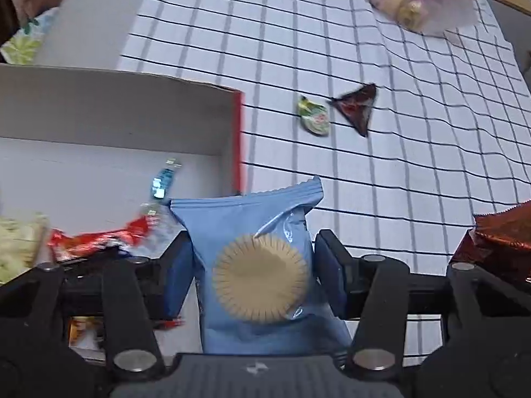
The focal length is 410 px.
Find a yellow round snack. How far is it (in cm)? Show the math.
Location: (261, 275)
Edge pixels: (225, 248), (292, 307)
Apparent span = √((292 - 225)² + (307 - 248)²) = 89 px
Real span ≈ 3.2 cm
Depth = focal length × real span / apparent span = 410 × 3.2 / 89 = 14.7 cm
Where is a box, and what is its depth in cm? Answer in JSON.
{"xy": [76, 145], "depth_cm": 39.1}
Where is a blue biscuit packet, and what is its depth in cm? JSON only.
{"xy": [212, 221], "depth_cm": 15.0}
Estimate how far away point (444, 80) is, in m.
0.583
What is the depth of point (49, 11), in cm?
73.1
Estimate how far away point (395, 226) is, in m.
0.427
